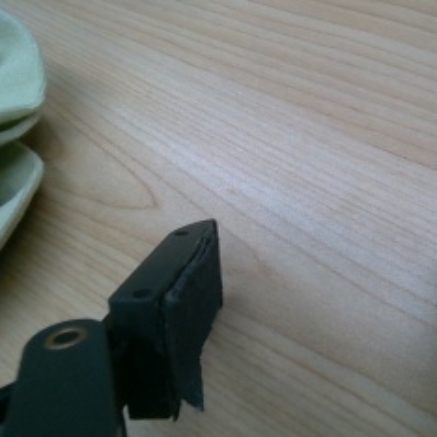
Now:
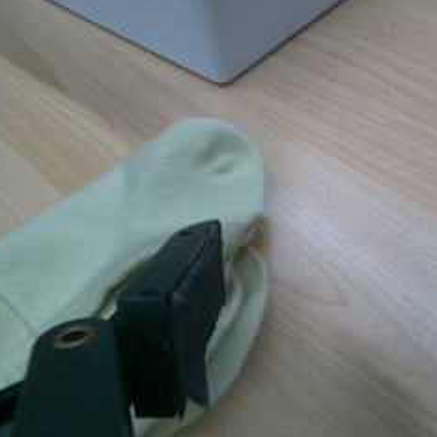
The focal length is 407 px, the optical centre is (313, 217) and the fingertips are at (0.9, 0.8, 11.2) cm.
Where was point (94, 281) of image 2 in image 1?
out of view
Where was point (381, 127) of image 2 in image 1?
[219, 16]
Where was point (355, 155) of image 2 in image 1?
[185, 48]
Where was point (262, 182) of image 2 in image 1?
[41, 74]
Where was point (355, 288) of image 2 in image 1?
[171, 188]
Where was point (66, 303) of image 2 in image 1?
out of view
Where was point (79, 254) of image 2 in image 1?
out of view
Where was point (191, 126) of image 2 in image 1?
out of view
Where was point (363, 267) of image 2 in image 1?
[182, 164]
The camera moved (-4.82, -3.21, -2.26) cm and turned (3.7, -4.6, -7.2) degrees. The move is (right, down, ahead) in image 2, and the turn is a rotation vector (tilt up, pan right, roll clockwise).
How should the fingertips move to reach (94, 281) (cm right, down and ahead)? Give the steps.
Match in image 1: out of view, so can't triangulate
Estimated depth ~ 11.1 cm
Right of the camera = (x - centre x) * depth / focal length = (94 - 313) * 11.1 / 407 = -6.0 cm
Down from the camera = (y - centre y) * depth / focal length = (281 - 217) * 11.1 / 407 = 1.7 cm
From the fingertips = (right, down, depth) - fingertips = (-6.0, 1.7, 11.1) - (0.9, 0.8, 11.2) = (-6.9, 0.9, -0.1) cm
Would closing now pinch that exact spot? no
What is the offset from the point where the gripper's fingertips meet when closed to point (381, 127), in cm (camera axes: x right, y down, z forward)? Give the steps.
Match in image 1: (219, 16)
Lens distortion: small
With the camera's turn undone = (219, 16) rotated by (-3.7, 4.6, 7.2) degrees = (278, 42)
Shift in x = 278 - 381 = -103 px
Pixels from centre = 278 - 313 = -35 px
Depth = (focal length * move right - pixels from centre * move ahead) / shift = (407 * (-4.82) - (-35) * (-2.26)) / (-103) = (-1961.74 - 79.1) / (-103) = -2040.84 / (-103) = 19.8 cm
Right of the camera = (x - centre x) * depth / focal length = (381 - 313) * 19.8 / 407 = 3.3 cm
Down from the camera = (y - centre y) * depth / focal length = (127 - 217) * 19.8 / 407 = -4.4 cm
From the fingertips = (right, down, depth) - fingertips = (3.3, -4.4, 19.8) - (0.9, 0.8, 11.2) = (2.4, -5.2, 8.6) cm
Would closing now pinch that exact spot? no
